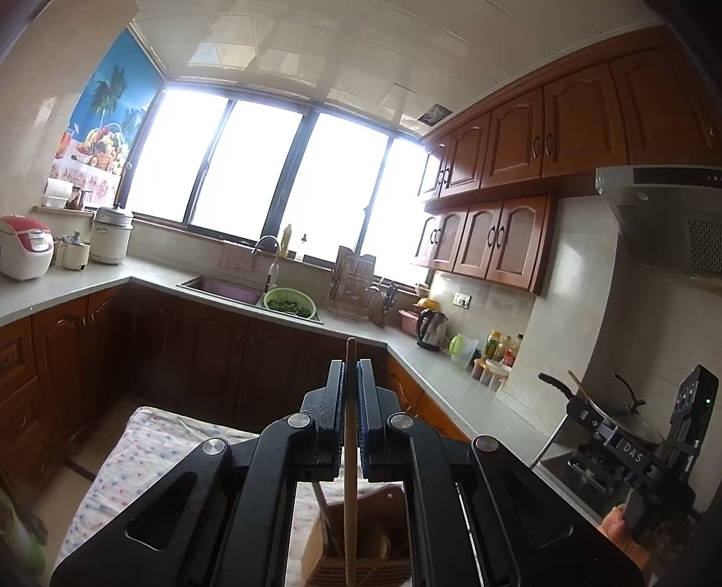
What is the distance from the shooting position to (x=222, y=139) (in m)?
1.763

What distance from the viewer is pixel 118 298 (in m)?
1.042

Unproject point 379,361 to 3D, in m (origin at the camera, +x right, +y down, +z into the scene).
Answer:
(0.171, 0.338, 1.435)

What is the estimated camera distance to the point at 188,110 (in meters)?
1.620

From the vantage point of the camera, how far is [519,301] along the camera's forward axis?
1.276 m

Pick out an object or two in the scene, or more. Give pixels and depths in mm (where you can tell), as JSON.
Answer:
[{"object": "wooden utensil holder", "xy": [361, 555]}, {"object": "sink", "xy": [221, 289]}, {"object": "patterned cloth", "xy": [149, 456], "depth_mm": 334}, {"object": "wooden utensil handle", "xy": [349, 451]}, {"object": "L-shaped counter", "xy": [451, 375], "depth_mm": 1179}]

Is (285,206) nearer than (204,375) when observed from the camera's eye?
No

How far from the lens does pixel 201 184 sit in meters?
1.781

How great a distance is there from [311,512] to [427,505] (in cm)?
45.6

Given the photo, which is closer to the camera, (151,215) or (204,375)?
(204,375)

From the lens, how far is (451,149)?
5.040 ft

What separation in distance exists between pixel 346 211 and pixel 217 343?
1.346 metres

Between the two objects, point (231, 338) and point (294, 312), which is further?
point (294, 312)

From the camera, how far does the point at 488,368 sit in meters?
1.123

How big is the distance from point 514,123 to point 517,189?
357mm

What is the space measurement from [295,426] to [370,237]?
213.3 cm

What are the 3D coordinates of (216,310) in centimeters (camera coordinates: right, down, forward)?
(-63.4, 6.9, 124.7)

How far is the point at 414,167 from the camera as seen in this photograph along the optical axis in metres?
2.113
